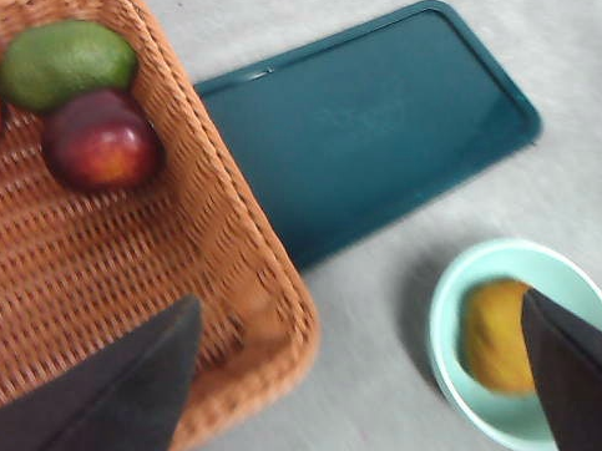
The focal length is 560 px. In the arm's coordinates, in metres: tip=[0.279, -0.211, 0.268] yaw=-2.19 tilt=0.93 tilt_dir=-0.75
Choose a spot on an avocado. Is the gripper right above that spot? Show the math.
Avocado: pixel (65, 64)
Where the gripper would land: (291, 448)
Offset right in the picture: about -0.153 m
Offset up in the picture: about 0.196 m
Picture right, in the arm's axes = (cos(yaw), sin(yaw)) = (cos(-2.19), sin(-2.19)) = (-0.580, -0.814)
Picture up, in the arm's axes = (-sin(yaw), cos(yaw)) = (0.814, -0.580)
Move = offset right * picture right + offset up * picture up = -0.153 * (-0.580, -0.814) + 0.196 * (0.814, -0.580) = (0.248, 0.011) m
New position = tip + move = (0.279, -0.211) + (0.248, 0.011) = (0.527, -0.200) m
Length of the move = sqrt(0.248^2 + 0.011^2) = 0.248 m
Lined up (within 0.02 m)? 0.248 >= 0.02, so no
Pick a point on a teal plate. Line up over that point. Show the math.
Teal plate: pixel (367, 130)
Where the gripper would land: (291, 448)
Offset right in the picture: about 0.042 m
Offset up in the picture: about 0.219 m
Picture right, in the arm's axes = (cos(yaw), sin(yaw)) = (cos(-2.19), sin(-2.19)) = (-0.580, -0.814)
Picture up, in the arm's axes = (-sin(yaw), cos(yaw)) = (0.814, -0.580)
Move = offset right * picture right + offset up * picture up = 0.042 * (-0.580, -0.814) + 0.219 * (0.814, -0.580) = (0.154, -0.161) m
New position = tip + move = (0.279, -0.211) + (0.154, -0.161) = (0.433, -0.372) m
Length of the move = sqrt(0.154^2 + (-0.161)^2) = 0.223 m
Lined up to begin with (within 0.02 m)? 0.223 >= 0.02, so no
